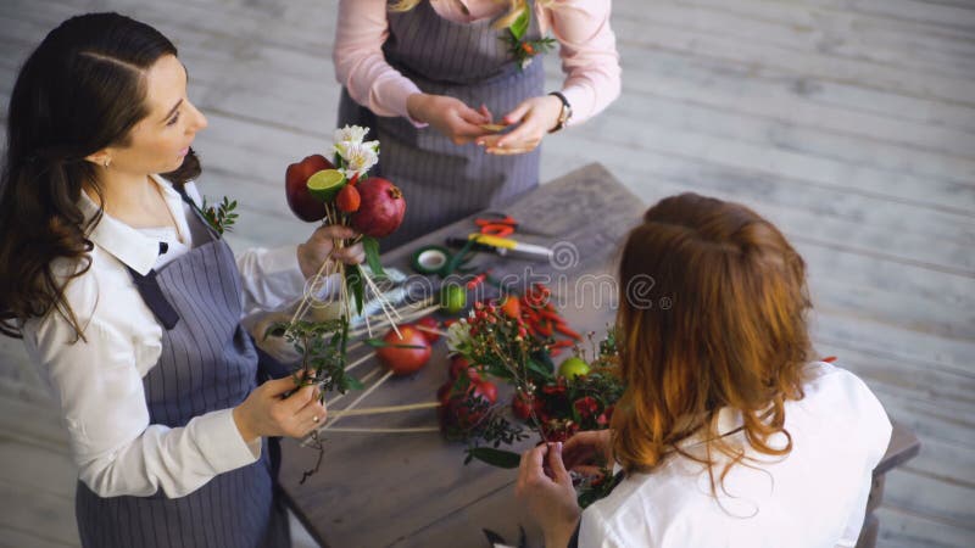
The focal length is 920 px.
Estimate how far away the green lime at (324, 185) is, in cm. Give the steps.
Edges: (340, 170), (316, 199)
True size across the line of sight ≈ 5.9 cm
Size in pixels = √((340 − 316)² + (199 − 170)²) = 38 px
Distance = focal length × true size / size in pixels = 920 × 5.9 / 38 = 142.8 cm
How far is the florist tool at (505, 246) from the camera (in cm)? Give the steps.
Edges: (467, 239), (553, 255)
True size across the line of sight ≈ 18.5 cm
Size in pixels = √((553 − 467)² + (255 − 239)²) = 87 px
Distance = focal length × true size / size in pixels = 920 × 18.5 / 87 = 195.6 cm
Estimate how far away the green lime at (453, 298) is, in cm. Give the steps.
Edges: (453, 283), (453, 314)
True size across the line of sight ≈ 6.2 cm
Size in pixels = 314 − 283 = 31 px
Distance = focal length × true size / size in pixels = 920 × 6.2 / 31 = 184.0 cm
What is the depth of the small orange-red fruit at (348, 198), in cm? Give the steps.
Edges: (348, 183), (348, 213)
True size across the line of sight ≈ 4.6 cm
Size in pixels = 213 − 183 = 30 px
Distance = focal length × true size / size in pixels = 920 × 4.6 / 30 = 141.1 cm
